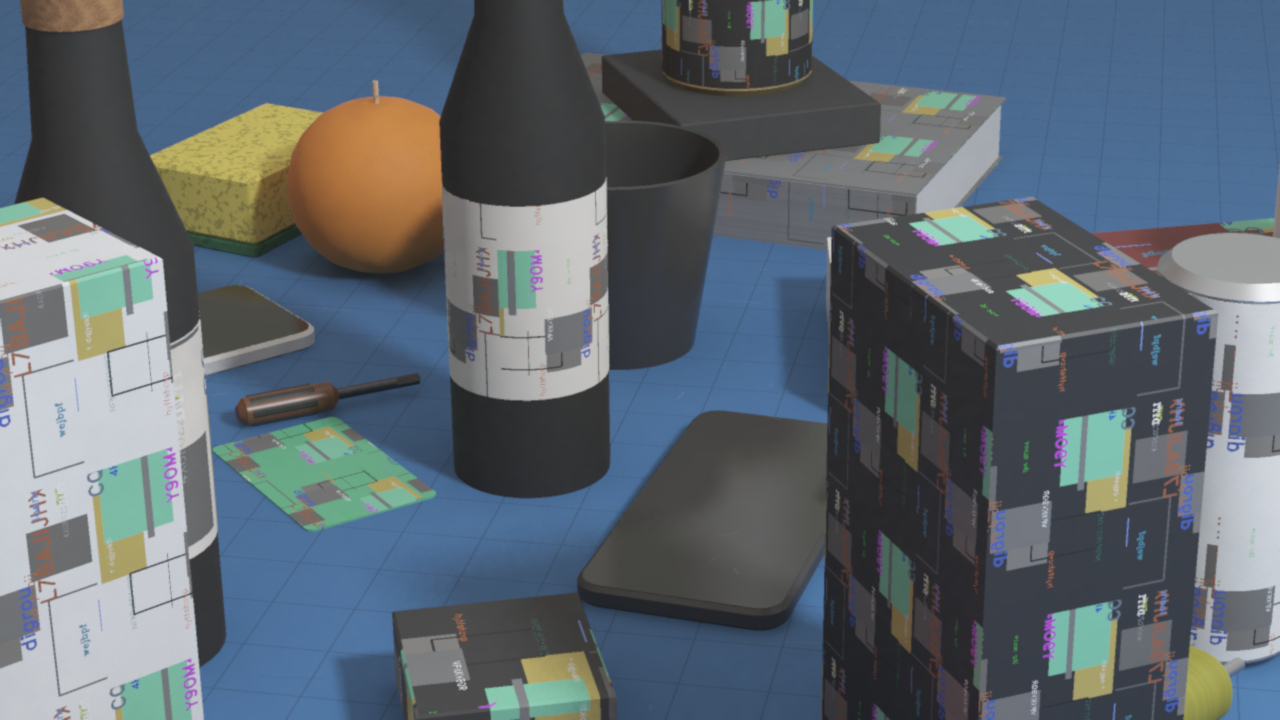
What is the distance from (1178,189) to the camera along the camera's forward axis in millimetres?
1253

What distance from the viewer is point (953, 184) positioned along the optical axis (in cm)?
122.0

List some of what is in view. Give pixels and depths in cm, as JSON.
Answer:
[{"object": "phone", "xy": [720, 526], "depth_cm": 90.0}, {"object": "screwdriver", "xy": [308, 399], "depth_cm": 100.6}]

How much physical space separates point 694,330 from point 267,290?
204 mm

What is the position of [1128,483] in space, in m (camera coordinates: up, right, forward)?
(-0.032, 0.128, 0.662)

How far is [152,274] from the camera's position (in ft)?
2.248

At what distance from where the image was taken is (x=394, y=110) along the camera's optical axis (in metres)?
1.130

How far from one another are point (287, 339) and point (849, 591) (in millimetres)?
395

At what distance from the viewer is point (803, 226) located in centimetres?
117.9

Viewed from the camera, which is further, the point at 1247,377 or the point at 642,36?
the point at 642,36

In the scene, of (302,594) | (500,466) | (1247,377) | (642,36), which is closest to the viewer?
(1247,377)

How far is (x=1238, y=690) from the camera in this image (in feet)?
2.652

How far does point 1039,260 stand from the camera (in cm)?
68.7

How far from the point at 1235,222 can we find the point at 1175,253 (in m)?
0.311

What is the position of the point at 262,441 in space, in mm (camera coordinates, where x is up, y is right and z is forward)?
(-32, -147, 988)

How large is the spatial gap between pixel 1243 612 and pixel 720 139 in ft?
1.485

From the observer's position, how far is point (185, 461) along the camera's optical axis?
2.627 feet

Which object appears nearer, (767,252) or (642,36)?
(767,252)
